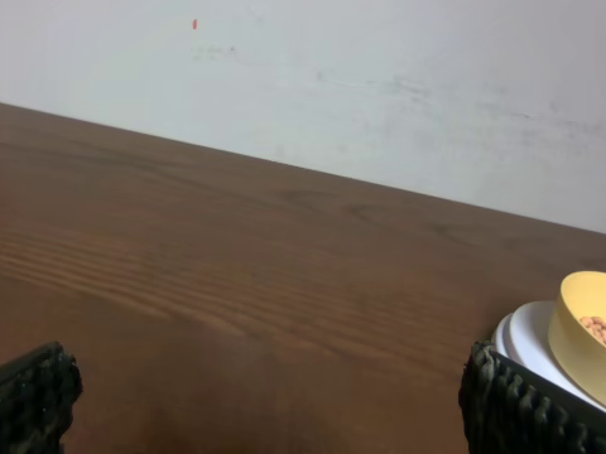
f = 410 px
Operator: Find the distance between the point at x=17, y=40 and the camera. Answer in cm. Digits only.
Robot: 54.3
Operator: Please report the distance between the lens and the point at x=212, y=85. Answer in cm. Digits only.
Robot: 56.1
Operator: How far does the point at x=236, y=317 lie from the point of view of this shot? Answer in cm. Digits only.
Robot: 32.5
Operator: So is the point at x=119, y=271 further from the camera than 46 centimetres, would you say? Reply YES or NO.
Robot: NO.
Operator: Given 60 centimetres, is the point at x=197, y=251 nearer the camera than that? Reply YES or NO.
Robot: YES.
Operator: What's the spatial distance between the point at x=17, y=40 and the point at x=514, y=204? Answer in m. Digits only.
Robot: 0.753
